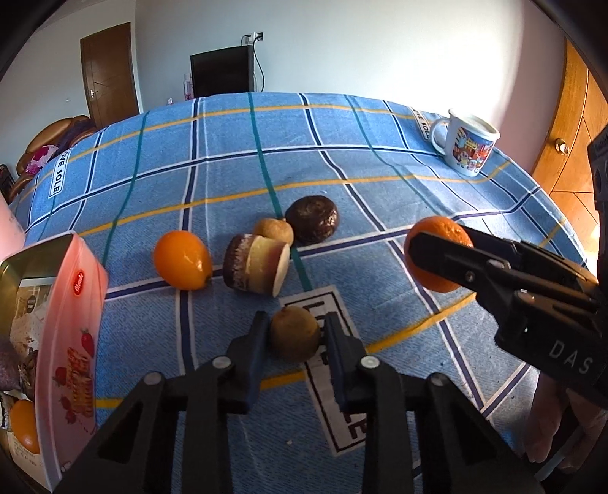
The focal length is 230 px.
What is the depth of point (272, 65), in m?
1.108
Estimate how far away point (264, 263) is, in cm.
11.9
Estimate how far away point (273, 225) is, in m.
0.147
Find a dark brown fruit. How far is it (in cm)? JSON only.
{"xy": [312, 219], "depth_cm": 15.7}
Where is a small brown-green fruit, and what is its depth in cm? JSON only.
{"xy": [295, 334], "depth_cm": 10.3}
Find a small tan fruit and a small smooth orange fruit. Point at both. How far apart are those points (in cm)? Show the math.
Small tan fruit: at (274, 230), depth ≈ 14.6 cm
Small smooth orange fruit: at (182, 260), depth ≈ 12.1 cm
Difference across the image ≈ 5.4 cm
Depth difference = 14.6 - 12.1 = 2.5 cm
Straight-line distance = √(difference across the image² + depth difference²) = √(5.4² + 2.5²) = 6.0 cm
